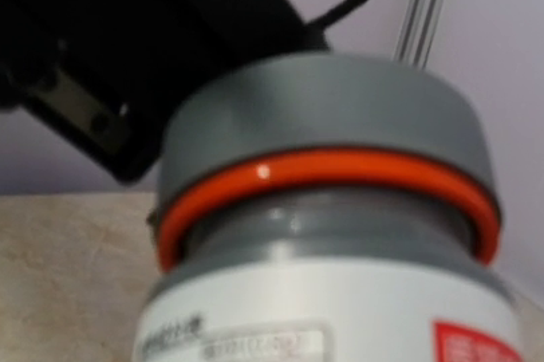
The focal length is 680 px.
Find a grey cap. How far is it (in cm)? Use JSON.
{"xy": [319, 101], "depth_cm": 8.2}
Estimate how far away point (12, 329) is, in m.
0.48
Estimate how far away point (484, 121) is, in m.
0.81
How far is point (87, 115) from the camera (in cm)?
17.0
